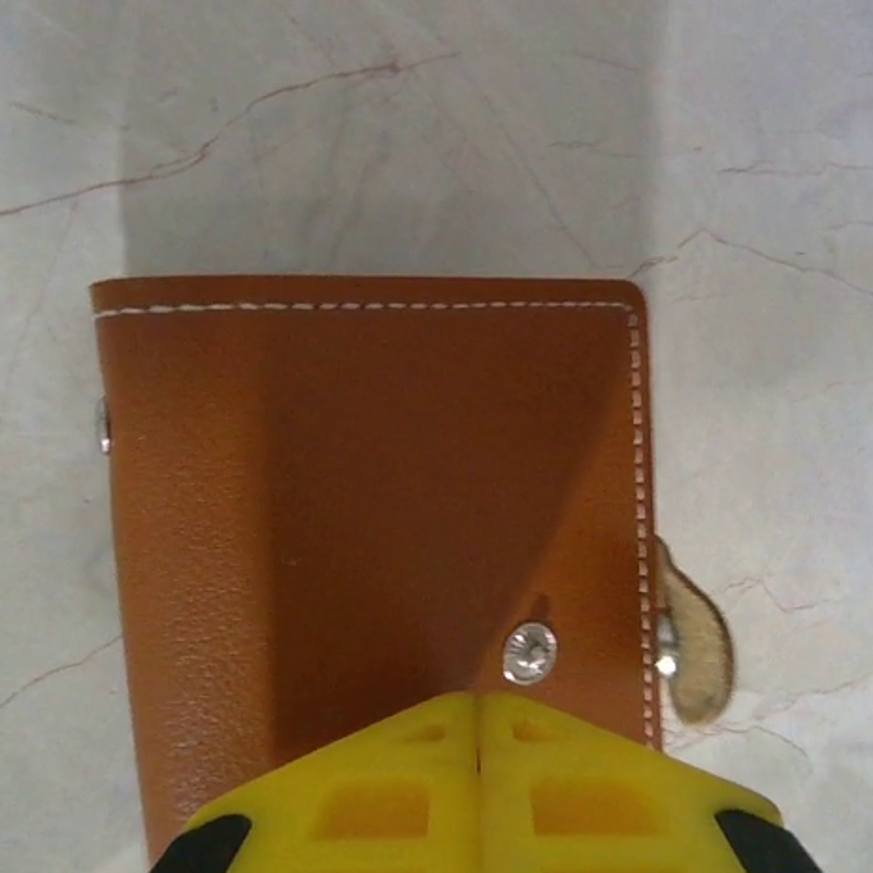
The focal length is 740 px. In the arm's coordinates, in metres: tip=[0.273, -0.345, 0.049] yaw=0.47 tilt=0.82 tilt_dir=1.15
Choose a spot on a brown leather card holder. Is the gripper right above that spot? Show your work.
Brown leather card holder: at (376, 472)
Going straight down, the gripper lands at: (357, 685)
Offset right in the image ≈ -0.012 m (measured parallel to the ground, though from here the point appears right of the landing spot)
Offset up in the image ≈ 0.033 m
Image right, in the arm's axes = (cos(yaw), sin(yaw)) = (cos(0.47), sin(0.47)) = (0.892, 0.453)
Image up, in the arm's axes = (-sin(yaw), cos(yaw)) = (-0.453, 0.892)
Move = offset right · image right + offset up · image up = -0.012 · (0.892, 0.453) + 0.033 · (-0.453, 0.892) = (-0.026, 0.024) m
Target = tip + move = (0.273, -0.345) + (-0.026, 0.024) = (0.247, -0.321) m
Distance to move = √((-0.026)² + 0.024²) = 0.035 m
Lined up (within 0.02 m)? 0.035 ≥ 0.02, so no
